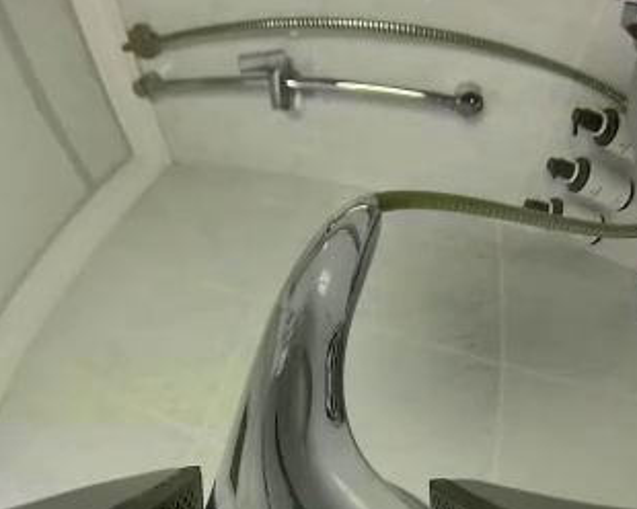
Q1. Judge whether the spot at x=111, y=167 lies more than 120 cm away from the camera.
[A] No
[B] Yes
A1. A

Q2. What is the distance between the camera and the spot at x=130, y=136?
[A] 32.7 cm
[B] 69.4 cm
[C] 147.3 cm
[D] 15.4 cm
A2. B

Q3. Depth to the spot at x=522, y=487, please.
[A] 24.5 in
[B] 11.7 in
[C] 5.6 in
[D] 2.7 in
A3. B

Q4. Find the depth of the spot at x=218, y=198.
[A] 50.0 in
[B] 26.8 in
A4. B

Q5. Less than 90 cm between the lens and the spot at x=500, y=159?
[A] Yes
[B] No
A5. A

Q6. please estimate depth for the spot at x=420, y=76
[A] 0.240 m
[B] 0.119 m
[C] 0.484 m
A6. C

